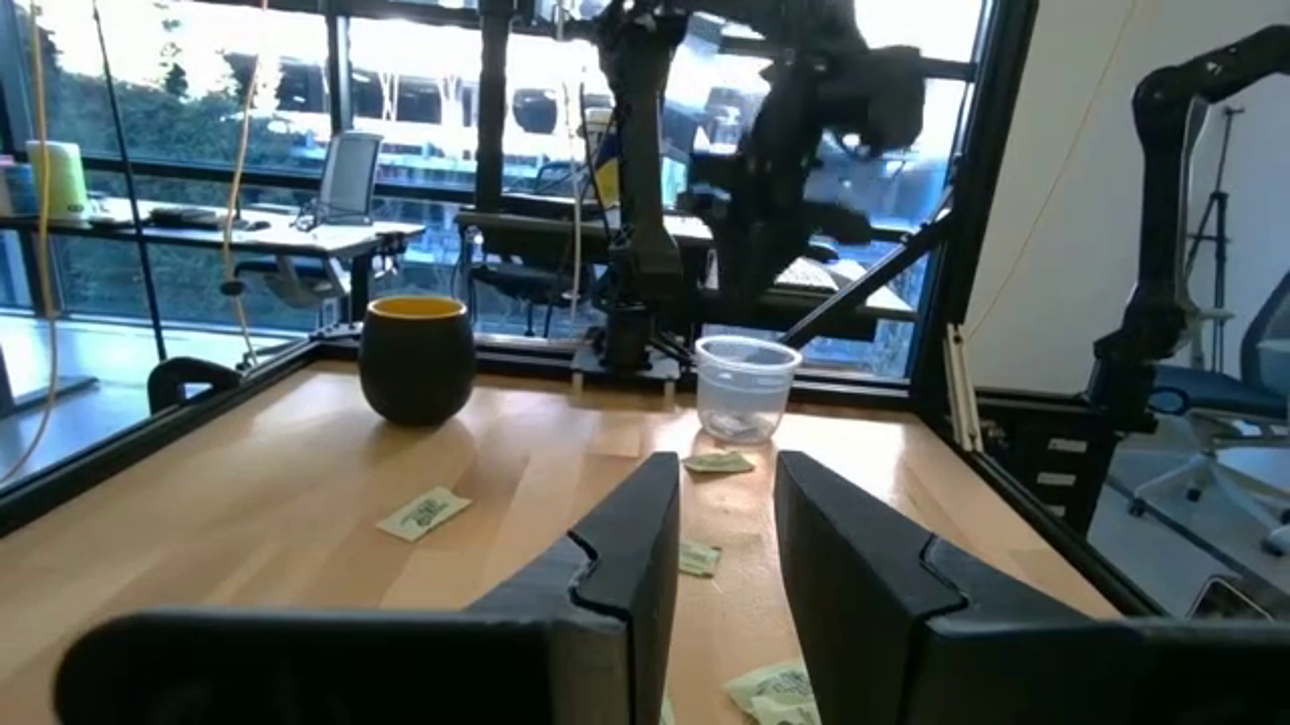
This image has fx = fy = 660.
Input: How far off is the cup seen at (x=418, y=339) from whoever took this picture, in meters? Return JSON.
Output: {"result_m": 0.570}
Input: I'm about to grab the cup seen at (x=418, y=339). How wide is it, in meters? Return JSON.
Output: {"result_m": 0.100}
